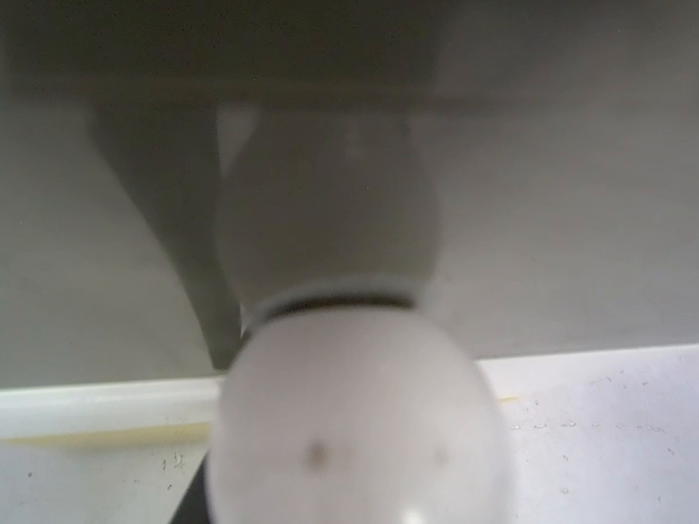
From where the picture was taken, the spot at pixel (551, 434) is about 9 inches away.
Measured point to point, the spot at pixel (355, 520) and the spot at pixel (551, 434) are 9 inches apart.
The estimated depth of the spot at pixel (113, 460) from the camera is 7 inches.
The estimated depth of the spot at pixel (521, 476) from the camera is 9 inches.
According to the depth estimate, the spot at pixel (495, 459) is 2 inches from the camera.
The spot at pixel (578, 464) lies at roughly 9 inches from the camera.
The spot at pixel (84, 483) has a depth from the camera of 7 inches.
